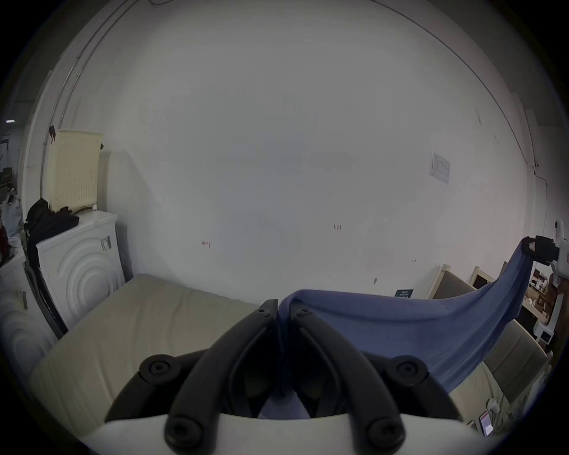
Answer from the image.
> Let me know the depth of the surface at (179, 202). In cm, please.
About 76.4 centimetres.
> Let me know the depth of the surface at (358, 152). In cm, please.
About 71.6 centimetres.
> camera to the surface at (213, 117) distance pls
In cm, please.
About 66.4 centimetres.
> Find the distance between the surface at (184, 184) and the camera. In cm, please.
About 74.3 centimetres.
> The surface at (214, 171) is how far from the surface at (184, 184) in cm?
About 18.3 centimetres.
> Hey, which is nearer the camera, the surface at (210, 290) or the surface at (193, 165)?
The surface at (193, 165).
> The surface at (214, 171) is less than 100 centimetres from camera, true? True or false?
True.
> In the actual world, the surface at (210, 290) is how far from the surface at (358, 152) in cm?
About 109.2 centimetres.
